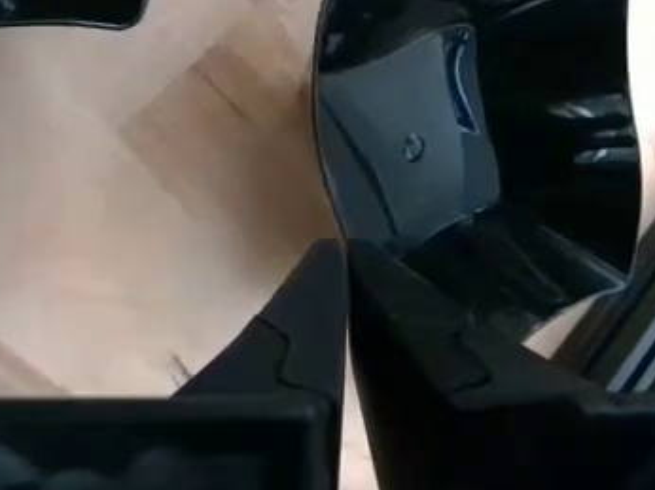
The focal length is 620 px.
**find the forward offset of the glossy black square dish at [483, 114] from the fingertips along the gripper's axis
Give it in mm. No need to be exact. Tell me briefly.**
Still 61 millimetres.

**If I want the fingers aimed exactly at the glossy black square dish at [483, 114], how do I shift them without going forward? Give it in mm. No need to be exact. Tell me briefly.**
38 millimetres right and 11 millimetres up in the tool frame.

